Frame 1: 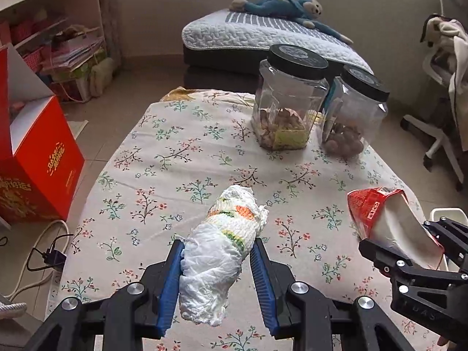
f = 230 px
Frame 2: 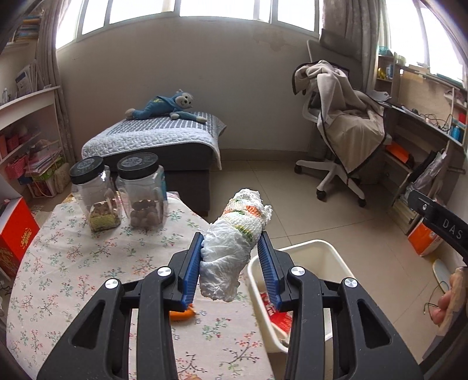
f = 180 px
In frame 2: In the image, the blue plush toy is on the left.
